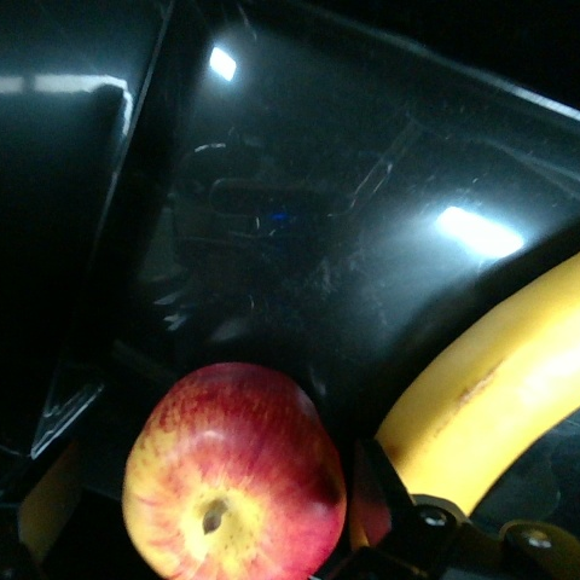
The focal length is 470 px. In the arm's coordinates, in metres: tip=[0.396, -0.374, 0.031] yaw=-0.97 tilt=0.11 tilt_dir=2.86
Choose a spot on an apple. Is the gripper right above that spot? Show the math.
Apple: at (235, 473)
Spot straight below the gripper: (217, 472)
Offset right in the image ≈ 0.010 m
Offset up in the image ≈ 0.018 m
Image right, in the arm's axes = (cos(yaw), sin(yaw)) = (cos(-0.97), sin(-0.97)) = (0.565, -0.825)
Image up, in the arm's axes = (-sin(yaw), cos(yaw)) = (0.825, 0.565)
Move = offset right × image right + offset up × image up = 0.010 × (0.565, -0.825) + 0.018 × (0.825, 0.565) = (0.020, 0.002) m
Goal = tip + move = (0.396, -0.374) + (0.020, 0.002) = (0.416, -0.372) m
Length of the move = √(0.020² + 0.002²) = 0.02010 m
Lined up (within 0.02 m)? 0.02010 ≥ 0.02, so no
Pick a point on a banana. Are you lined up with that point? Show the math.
Banana: at (522, 386)
Spot straight below the gripper: (217, 472)
Offset right in the image ≈ 0.099 m
Offset up in the image ≈ 0.034 m
Image right, in the arm's axes = (cos(yaw), sin(yaw)) = (cos(-0.97), sin(-0.97)) = (0.565, -0.825)
Image up, in the arm's axes = (-sin(yaw), cos(yaw)) = (0.825, 0.565)
Move = offset right × image right + offset up × image up = 0.099 × (0.565, -0.825) + 0.034 × (0.825, 0.565) = (0.084, -0.062) m
Goal = tip + move = (0.396, -0.374) + (0.084, -0.062) = (0.480, -0.436) m
Length of the move = √(0.084² + (-0.062)²) = 0.104 m
Lined up (within 0.02 m)? 0.104 ≥ 0.02, so no
